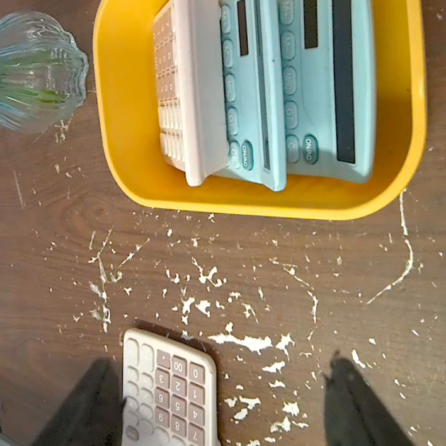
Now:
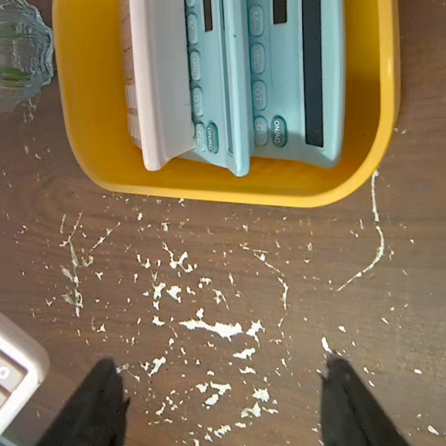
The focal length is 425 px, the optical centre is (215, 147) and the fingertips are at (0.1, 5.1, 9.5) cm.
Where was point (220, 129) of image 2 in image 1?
[255, 147]
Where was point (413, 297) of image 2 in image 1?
[443, 309]
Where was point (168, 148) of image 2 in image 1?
[207, 166]
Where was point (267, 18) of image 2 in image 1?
[298, 43]
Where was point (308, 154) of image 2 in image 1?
[340, 170]
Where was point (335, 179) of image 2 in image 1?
[367, 193]
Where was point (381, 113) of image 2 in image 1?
[414, 132]
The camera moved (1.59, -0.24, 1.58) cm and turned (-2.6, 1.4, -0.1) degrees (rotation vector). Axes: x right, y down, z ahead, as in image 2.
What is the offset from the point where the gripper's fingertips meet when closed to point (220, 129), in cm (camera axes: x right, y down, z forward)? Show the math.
In image 1: (255, 147)
Lens distortion: small
Corrected for the turn = (255, 147) rotated by (2.6, -1.4, 0.1) degrees = (245, 128)
Shift in x = 245 - 220 = 25 px
Pixels from centre = 245 - 215 = 30 px
Depth = (focal length × move right - pixels from centre × move ahead) / shift = (425 × 1.59 - 30 × 1.58) / 25 = (675.75 - 47.4) / 25 = 628.35 / 25 = 25.1 cm
Right of the camera = (x - centre x) × depth / focal length = (220 - 215) × 25.1 / 425 = 0.3 cm
Down from the camera = (y - centre y) × depth / focal length = (129 - 147) × 25.1 / 425 = -1.1 cm
Offset = (right, down, depth) - fingertips = (0.3, -1.1, 25.1) - (0.1, 5.1, 9.5) = (0.2, -6.2, 15.6) cm
Would closing now pinch that exact spot? no
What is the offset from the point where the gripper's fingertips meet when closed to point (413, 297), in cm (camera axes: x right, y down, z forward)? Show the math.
In image 1: (443, 309)
Lens distortion: small
Corrected for the turn = (443, 309) rotated by (2.6, -1.4, 0.1) degrees = (426, 286)
Shift in x = 426 - 413 = 13 px
Pixels from centre = 426 - 215 = 211 px
Depth = (focal length × move right - pixels from centre × move ahead) / shift = (425 × 1.59 - 211 × 1.58) / 13 = (675.75 - 333.38) / 13 = 342.37 / 13 = 26.3 cm
Right of the camera ≈ 12.3 cm
Down from the camera ≈ 8.7 cm
Offset = (right, down, depth) - fingertips = (12.3, 8.7, 26.3) - (0.1, 5.1, 9.5) = (12.2, 3.6, 16.8) cm
Would closing now pinch that exact spot? no
